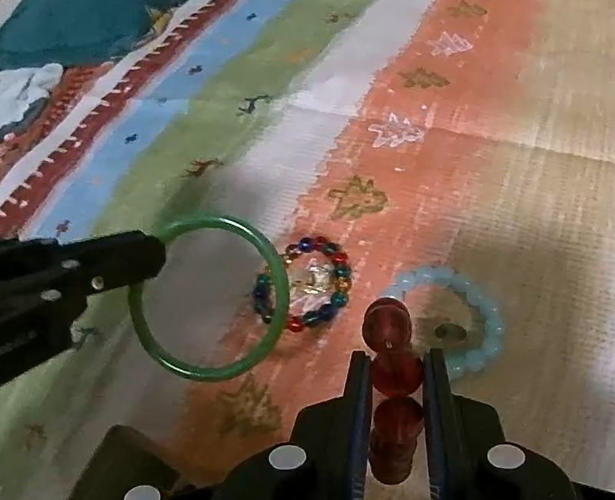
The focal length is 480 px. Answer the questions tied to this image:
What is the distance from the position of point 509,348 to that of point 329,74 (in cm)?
29.5

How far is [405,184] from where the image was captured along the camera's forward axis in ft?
1.011

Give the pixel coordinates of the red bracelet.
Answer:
[395,326]

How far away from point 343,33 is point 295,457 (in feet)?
1.501

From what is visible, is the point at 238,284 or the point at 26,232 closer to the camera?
the point at 238,284

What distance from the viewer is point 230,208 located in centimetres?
34.5

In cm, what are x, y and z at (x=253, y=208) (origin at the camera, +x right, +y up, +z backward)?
(-3.9, 2.9, -33.8)

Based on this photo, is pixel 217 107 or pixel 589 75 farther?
pixel 217 107

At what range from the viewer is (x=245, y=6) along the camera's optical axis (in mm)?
581

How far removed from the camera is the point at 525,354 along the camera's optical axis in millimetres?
218

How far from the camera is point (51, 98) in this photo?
60.3 centimetres

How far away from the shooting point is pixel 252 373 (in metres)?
0.263

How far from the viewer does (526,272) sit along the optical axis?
9.59 inches

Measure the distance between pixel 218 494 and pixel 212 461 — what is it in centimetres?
18.6

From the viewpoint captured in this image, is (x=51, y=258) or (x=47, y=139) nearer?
(x=51, y=258)

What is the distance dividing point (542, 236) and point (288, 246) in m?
0.159

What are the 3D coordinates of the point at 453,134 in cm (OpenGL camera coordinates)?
(10.3, 8.4, -32.3)

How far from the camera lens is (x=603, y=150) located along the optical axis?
273 mm
